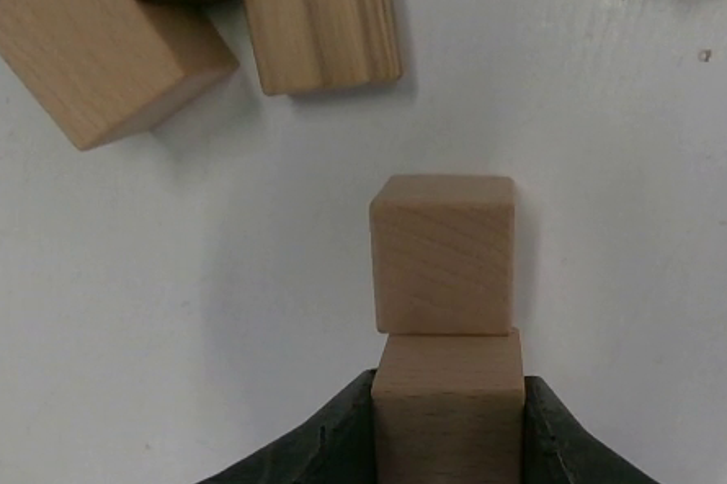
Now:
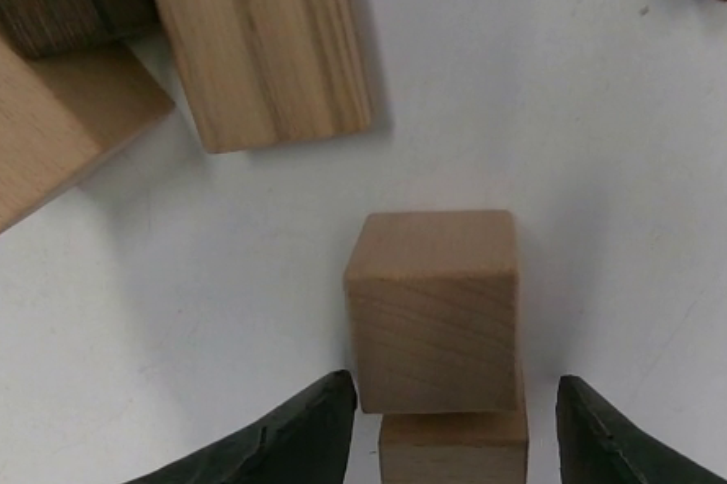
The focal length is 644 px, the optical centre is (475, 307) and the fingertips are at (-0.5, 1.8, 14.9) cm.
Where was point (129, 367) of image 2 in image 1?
[176, 299]
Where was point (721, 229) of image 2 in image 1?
[693, 188]
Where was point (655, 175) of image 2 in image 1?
[636, 137]
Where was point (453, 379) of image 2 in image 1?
[455, 301]
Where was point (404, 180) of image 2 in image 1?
[424, 134]
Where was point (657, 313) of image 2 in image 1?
[640, 263]
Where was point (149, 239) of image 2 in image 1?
[206, 181]
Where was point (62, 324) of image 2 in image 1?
[123, 258]
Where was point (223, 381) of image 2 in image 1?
[254, 318]
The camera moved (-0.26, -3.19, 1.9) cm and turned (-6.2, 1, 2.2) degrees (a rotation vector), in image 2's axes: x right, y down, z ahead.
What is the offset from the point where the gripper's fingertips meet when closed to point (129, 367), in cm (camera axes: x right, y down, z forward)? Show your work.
Match in image 1: (176, 299)
Lens distortion: small
Without the rotation = (176, 299) rotated by (6.2, -1, -2.2) degrees = (159, 241)
Parallax in y = 241 - 367 = -126 px
Pixels from centre = 241 - 307 = -66 px
Depth = (focal length * move down - pixels from centre * move ahead) / parallax = (644 * (-3.19) - (-66) * 1.9) / (-126) = (-2054.36 - (-125.4)) / (-126) = -1928.96 / (-126) = 15.3 cm
Right of the camera = (x - centre x) * depth / focal length = (129 - 475) * 15.3 / 644 = -8.2 cm
Down from the camera = (y - centre y) * depth / focal length = (367 - 307) * 15.3 / 644 = 1.4 cm
Offset = (right, down, depth) - fingertips = (-8.2, 1.4, 15.3) - (-0.5, 1.8, 14.9) = (-7.7, -0.4, 0.4) cm
If I closed now, would that point be between the fingertips? no
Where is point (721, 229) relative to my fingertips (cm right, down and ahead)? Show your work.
Match in image 1: (693, 188)
Lens distortion: small
Without the rotation = (693, 188) rotated by (6.2, -1, -2.2) degrees = (680, 107)
Parallax in y = 107 - 229 = -122 px
Pixels from centre = 107 - 307 = -200 px
Depth = (focal length * move down - pixels from centre * move ahead) / parallax = (644 * (-3.19) - (-200) * 1.9) / (-122) = (-2054.36 - (-380)) / (-122) = -1674.36 / (-122) = 13.7 cm
Right of the camera = (x - centre x) * depth / focal length = (721 - 475) * 13.7 / 644 = 5.2 cm
Down from the camera = (y - centre y) * depth / focal length = (229 - 307) * 13.7 / 644 = -1.7 cm
Offset = (right, down, depth) - fingertips = (5.2, -1.7, 13.7) - (-0.5, 1.8, 14.9) = (5.7, -3.5, -1.2) cm
If I closed now, would that point be between the fingertips? no
